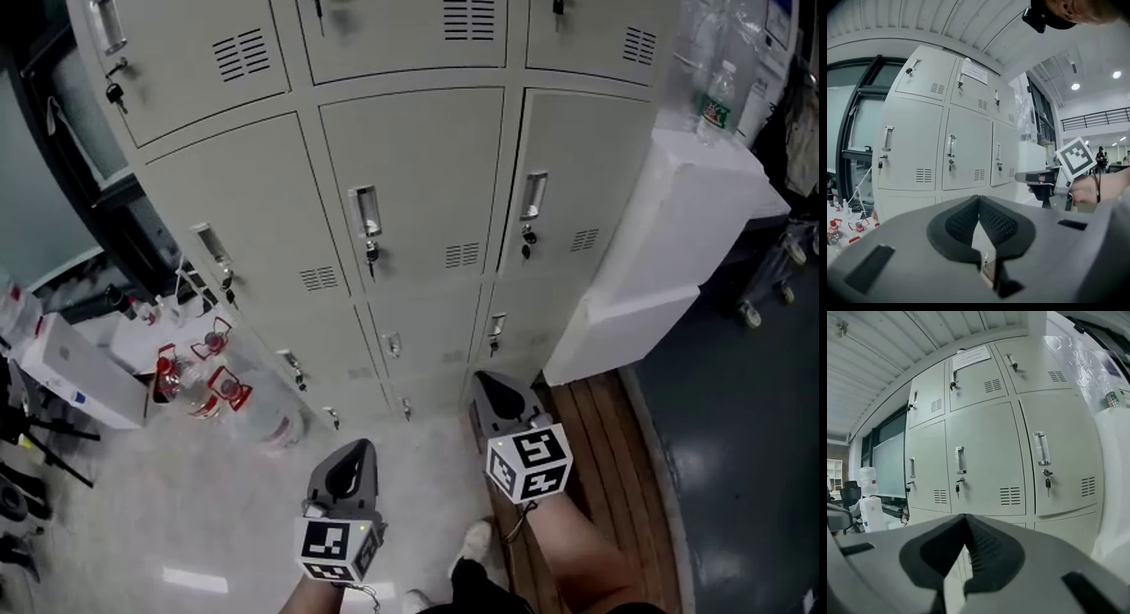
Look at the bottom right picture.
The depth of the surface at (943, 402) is 453 millimeters.
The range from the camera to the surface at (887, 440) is 1843 millimeters.
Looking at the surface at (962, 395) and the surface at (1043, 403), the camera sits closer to the surface at (1043, 403).
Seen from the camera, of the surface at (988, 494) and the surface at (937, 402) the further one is the surface at (937, 402).
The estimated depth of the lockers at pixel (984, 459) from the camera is 380 millimeters.
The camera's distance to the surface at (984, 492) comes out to 371 millimeters.
